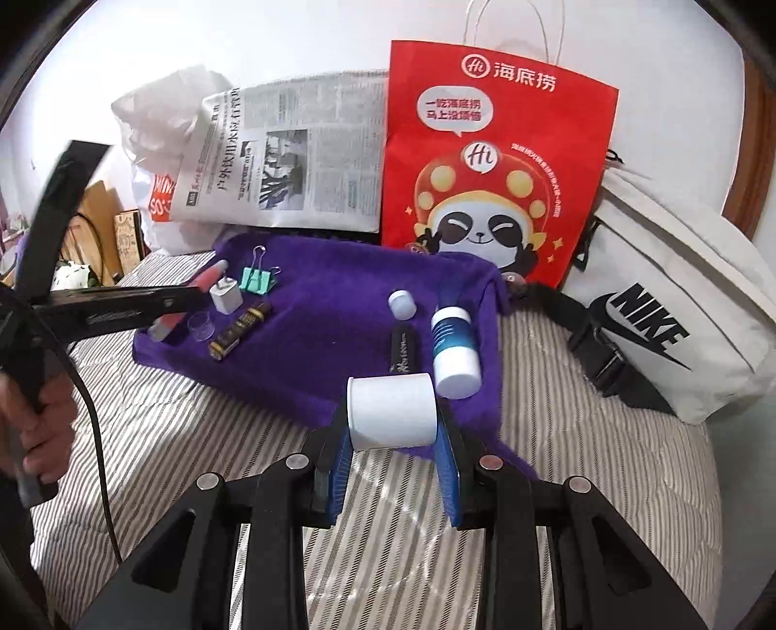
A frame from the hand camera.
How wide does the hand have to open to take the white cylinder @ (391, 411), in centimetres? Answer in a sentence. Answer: To grasp the white cylinder @ (391, 411), the gripper must open about 3.1 centimetres.
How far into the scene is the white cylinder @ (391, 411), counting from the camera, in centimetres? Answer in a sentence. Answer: The camera is separated from the white cylinder @ (391, 411) by 10.1 centimetres.
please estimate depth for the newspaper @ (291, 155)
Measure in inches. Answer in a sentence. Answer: Along the camera's viewing axis, the newspaper @ (291, 155) is 11.8 inches out.
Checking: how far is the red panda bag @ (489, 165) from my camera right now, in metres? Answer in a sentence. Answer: Relative to the camera, the red panda bag @ (489, 165) sits at a depth of 0.255 metres.
